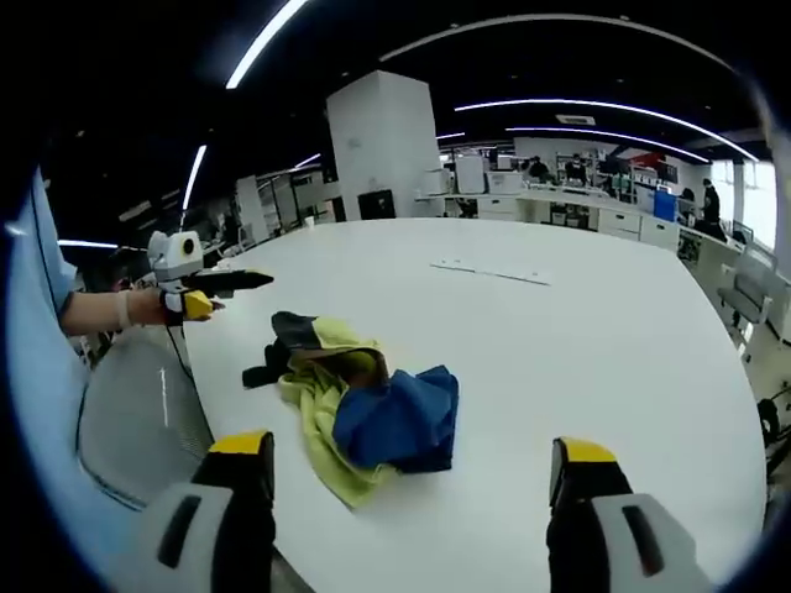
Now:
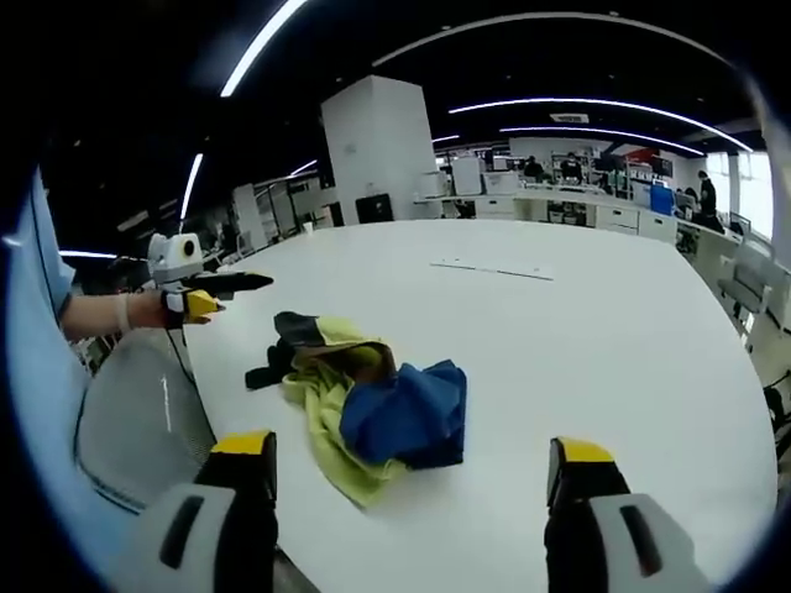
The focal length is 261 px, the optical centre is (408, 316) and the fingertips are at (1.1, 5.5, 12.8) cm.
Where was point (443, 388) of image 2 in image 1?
[434, 394]
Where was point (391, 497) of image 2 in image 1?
[380, 499]
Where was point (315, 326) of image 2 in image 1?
[312, 329]
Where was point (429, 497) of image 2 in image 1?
[418, 500]
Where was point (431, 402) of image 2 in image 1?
[423, 409]
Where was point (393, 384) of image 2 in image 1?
[386, 392]
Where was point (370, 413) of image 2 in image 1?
[363, 418]
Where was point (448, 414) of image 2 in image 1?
[438, 421]
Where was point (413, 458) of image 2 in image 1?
[403, 463]
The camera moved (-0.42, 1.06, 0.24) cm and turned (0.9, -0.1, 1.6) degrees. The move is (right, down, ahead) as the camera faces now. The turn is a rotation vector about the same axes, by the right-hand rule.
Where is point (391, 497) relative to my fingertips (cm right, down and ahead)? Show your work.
Match in image 1: (380, 499)
Lens distortion: too large to triangulate
Depth by eye: about 16.8 cm
Right of the camera: about -1.4 cm
Down from the camera: about 14.2 cm
From the fingertips = (right, down, depth) - fingertips = (-1.4, 14.2, 16.8) - (1.1, 5.5, 12.8) = (-2.5, 8.7, 4.0) cm
Between the fingers? no
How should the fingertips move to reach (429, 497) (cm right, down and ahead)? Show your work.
Match in image 1: (418, 500)
Lens distortion: too large to triangulate
Depth by eye: about 16.5 cm
Right of the camera: about 1.6 cm
Down from the camera: about 13.9 cm
From the fingertips = (right, down, depth) - fingertips = (1.6, 13.9, 16.5) - (1.1, 5.5, 12.8) = (0.5, 8.4, 3.7) cm
Between the fingers? no
